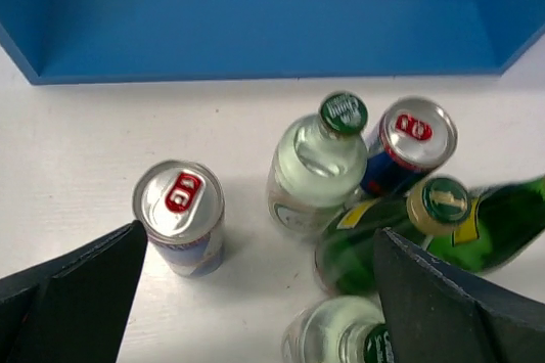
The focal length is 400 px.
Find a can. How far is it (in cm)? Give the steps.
Pixel: (178, 200)
Edges: (137, 218), (223, 218)
Size in the image = 223 - 137 = 86 px
True size ≈ 4.8 cm
Distance = focal length * true size / size in the image = 400 * 4.8 / 86 = 22.3 cm
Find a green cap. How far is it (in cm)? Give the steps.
Pixel: (344, 114)
Edges: (319, 113), (367, 113)
Size in the image = 367 - 319 = 48 px
True size ≈ 2.7 cm
Distance = focal length * true size / size in the image = 400 * 2.7 / 48 = 22.5 cm
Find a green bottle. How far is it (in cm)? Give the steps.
Pixel: (510, 214)
Edges: (500, 186), (533, 238)
Size in the image = sqrt((533 - 500)^2 + (238 - 186)^2) = 62 px
True size ≈ 3.7 cm
Distance = focal length * true size / size in the image = 400 * 3.7 / 62 = 23.9 cm
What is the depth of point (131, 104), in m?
0.393
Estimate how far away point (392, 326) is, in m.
0.126
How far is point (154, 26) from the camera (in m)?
0.418
